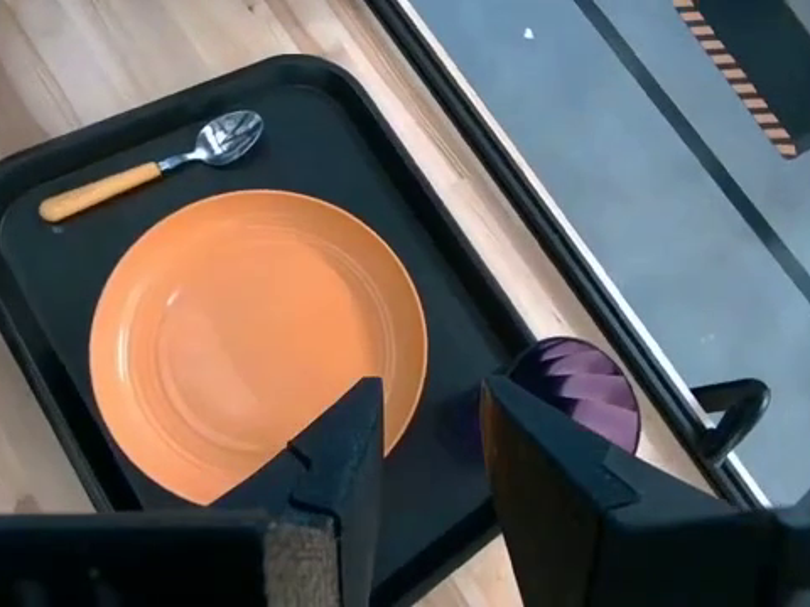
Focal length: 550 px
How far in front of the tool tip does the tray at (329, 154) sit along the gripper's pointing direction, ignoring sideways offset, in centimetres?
43.3
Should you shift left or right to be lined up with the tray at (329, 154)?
left
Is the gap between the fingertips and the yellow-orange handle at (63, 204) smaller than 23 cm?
No
